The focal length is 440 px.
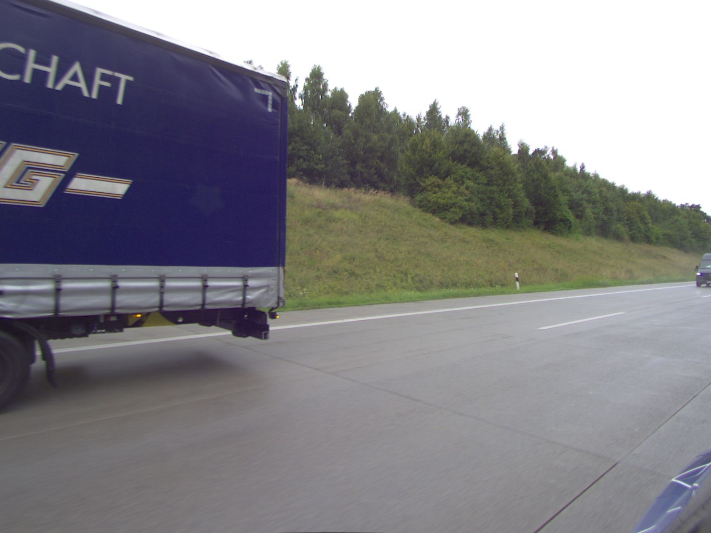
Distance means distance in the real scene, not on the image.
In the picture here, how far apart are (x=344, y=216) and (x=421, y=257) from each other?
6.04 meters

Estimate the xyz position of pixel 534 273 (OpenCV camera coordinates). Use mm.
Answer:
(13459, 517, 34053)

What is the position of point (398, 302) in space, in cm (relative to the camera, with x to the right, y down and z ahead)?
(158, 129, 1643)

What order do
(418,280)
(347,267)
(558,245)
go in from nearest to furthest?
(347,267), (418,280), (558,245)

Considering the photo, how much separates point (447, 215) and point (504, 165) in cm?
1187

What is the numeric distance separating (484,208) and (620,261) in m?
22.1

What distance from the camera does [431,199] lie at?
41.3m

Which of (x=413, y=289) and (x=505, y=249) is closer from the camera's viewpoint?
(x=413, y=289)

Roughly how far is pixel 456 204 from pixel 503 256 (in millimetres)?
7388

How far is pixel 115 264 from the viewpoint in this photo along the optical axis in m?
4.71

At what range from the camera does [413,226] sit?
3445cm

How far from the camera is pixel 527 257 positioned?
37883mm

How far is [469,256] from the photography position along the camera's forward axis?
1276 inches

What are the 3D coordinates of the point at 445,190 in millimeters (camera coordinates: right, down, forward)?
(8161, -6697, 40728)

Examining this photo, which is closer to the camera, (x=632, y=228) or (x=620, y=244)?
(x=620, y=244)

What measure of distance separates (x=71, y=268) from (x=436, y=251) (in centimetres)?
2714

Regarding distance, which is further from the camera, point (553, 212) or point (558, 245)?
point (553, 212)

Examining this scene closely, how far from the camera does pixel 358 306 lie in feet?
49.3

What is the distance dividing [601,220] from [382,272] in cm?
6037

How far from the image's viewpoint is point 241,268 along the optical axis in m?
5.75

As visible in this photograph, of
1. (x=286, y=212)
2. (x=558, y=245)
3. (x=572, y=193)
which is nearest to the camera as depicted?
(x=286, y=212)

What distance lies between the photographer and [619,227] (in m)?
77.1

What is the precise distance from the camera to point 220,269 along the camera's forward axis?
5.52 metres
